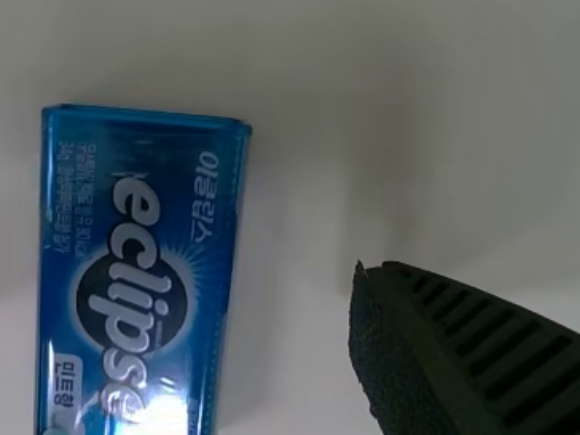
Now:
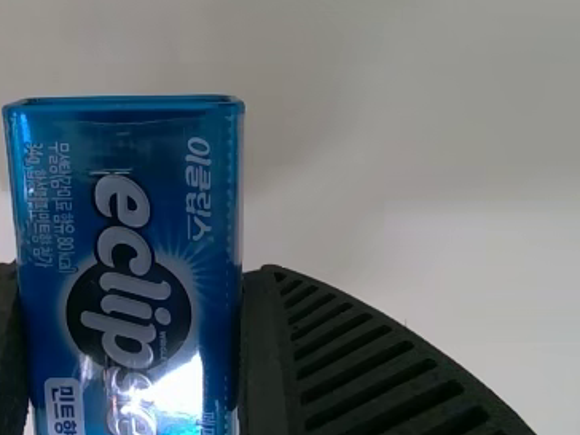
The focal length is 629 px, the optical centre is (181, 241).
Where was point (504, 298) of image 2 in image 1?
out of view
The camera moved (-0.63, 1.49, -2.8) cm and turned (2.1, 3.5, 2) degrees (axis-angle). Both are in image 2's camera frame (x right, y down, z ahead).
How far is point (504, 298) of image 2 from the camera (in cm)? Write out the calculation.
In image 1: out of view, so can't triangulate
Depth ≈ 17.9 cm
